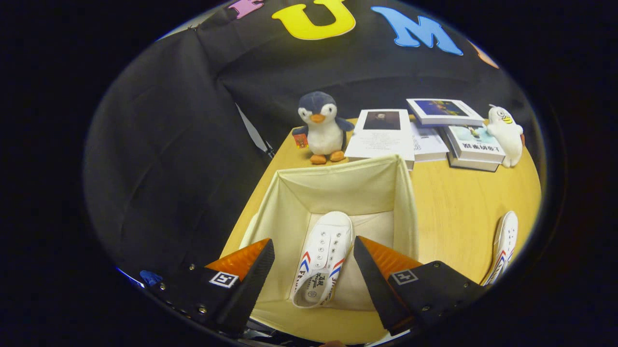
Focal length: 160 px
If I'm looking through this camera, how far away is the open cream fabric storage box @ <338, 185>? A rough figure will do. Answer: Approximately 25 centimetres
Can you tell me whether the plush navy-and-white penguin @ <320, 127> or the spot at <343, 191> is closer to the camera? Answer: The spot at <343, 191>
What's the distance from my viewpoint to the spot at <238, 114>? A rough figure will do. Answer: Approximately 78 centimetres
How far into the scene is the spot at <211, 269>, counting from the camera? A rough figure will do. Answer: Approximately 7 centimetres
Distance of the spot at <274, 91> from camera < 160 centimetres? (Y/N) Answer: Y
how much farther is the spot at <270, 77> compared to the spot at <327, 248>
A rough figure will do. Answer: Approximately 36 centimetres
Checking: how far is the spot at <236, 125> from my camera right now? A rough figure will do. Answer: Approximately 79 centimetres
